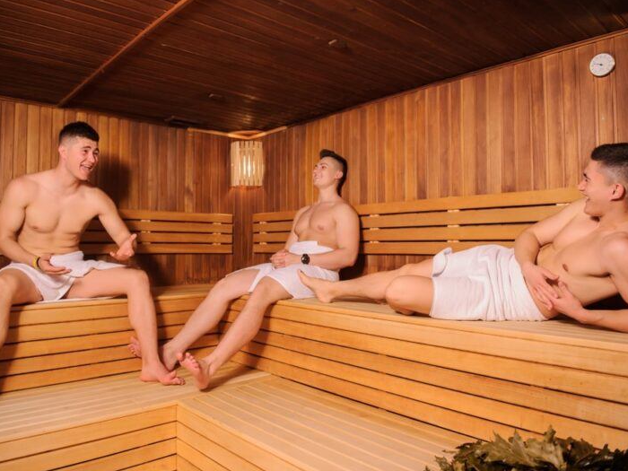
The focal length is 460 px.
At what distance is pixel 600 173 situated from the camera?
1841 millimetres

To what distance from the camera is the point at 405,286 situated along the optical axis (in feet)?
6.53

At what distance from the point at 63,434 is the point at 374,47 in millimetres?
2491

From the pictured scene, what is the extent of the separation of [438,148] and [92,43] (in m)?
2.22

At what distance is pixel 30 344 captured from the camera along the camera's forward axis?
244cm

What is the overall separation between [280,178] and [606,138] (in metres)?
2.63

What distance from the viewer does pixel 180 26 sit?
2.38 meters

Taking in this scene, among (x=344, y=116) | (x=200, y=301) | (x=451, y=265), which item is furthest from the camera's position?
(x=344, y=116)

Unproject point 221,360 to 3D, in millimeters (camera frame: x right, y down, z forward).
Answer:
(-474, 636, 2329)

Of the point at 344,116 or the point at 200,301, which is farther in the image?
the point at 344,116

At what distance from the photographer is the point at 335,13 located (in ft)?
7.42

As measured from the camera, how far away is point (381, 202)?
3.48 metres

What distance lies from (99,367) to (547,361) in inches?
91.8

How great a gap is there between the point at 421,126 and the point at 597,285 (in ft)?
5.82

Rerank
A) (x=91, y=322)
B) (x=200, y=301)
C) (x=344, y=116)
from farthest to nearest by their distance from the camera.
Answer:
1. (x=344, y=116)
2. (x=200, y=301)
3. (x=91, y=322)

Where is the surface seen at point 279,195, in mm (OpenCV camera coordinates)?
(-327, -381, 4332)

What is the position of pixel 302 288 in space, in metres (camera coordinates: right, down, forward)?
(-0.07, 0.32, 2.75)

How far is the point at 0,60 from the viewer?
275 centimetres

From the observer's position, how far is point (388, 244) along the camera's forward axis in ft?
11.1

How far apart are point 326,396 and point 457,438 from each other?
2.35 ft

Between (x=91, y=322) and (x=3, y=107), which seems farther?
(x=3, y=107)

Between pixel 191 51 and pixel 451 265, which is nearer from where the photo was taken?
pixel 451 265

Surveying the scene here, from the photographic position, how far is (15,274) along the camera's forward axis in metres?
2.34
